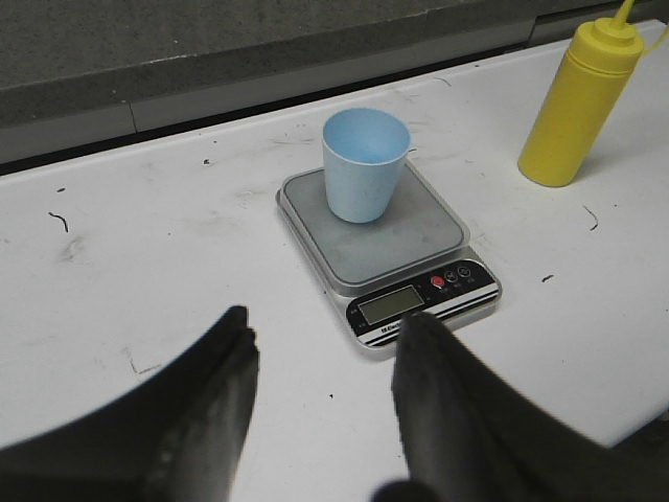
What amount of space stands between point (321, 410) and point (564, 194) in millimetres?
366

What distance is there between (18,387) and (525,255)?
45.0 centimetres

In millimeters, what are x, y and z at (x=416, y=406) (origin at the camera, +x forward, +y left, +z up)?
(109, -17, -38)

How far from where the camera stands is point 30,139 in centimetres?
53.0

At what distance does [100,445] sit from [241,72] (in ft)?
1.812

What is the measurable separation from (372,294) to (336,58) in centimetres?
32.3

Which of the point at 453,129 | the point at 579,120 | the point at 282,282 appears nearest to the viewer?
the point at 282,282

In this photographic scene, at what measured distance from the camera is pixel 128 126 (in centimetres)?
56.9

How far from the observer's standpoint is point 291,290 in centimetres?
46.2

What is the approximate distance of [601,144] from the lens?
2.089 feet

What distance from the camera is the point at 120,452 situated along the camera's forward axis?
0.065m

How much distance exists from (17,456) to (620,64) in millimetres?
529

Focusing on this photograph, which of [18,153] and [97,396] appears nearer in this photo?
[97,396]

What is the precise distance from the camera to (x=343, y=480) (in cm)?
35.7

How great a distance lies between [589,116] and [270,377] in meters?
0.390

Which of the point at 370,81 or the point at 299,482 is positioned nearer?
the point at 299,482

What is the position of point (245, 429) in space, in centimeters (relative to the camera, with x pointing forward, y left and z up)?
(10.8, 1.9, -4.2)

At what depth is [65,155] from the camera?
22.13 inches

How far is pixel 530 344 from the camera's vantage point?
44.0cm

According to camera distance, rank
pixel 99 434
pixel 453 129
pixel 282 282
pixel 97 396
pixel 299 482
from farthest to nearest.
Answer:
pixel 453 129
pixel 282 282
pixel 97 396
pixel 299 482
pixel 99 434

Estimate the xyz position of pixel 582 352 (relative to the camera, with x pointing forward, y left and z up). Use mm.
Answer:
(437, -209, -106)

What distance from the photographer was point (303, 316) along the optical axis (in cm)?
44.4

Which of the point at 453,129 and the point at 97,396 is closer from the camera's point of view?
the point at 97,396
